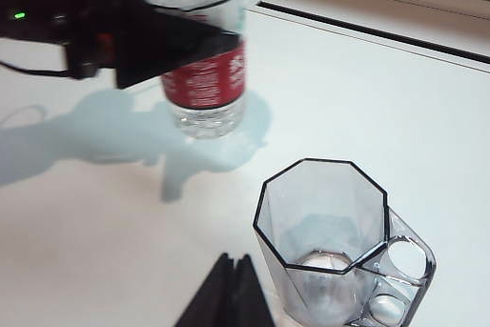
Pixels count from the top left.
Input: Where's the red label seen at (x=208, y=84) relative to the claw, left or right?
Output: left
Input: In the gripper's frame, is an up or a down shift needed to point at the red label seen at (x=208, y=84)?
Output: down
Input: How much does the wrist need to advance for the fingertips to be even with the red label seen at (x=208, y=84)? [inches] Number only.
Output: 8
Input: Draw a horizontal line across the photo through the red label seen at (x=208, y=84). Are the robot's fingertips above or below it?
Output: below
